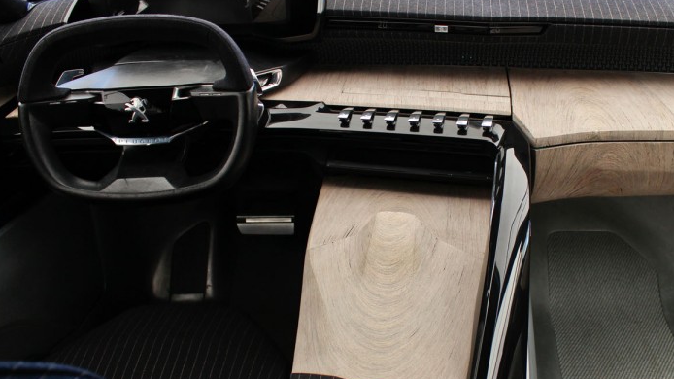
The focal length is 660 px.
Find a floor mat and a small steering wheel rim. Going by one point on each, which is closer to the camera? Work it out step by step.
Floor mat: at (607, 319), depth ≈ 146.1 cm
Small steering wheel rim: at (153, 176), depth ≈ 93.9 cm
Comparison: 93.9 < 146.1
Answer: small steering wheel rim
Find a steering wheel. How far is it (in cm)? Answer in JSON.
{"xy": [140, 108], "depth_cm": 94.3}
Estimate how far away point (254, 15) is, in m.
1.09
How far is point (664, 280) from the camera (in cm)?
154.3
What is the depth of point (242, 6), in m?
1.09
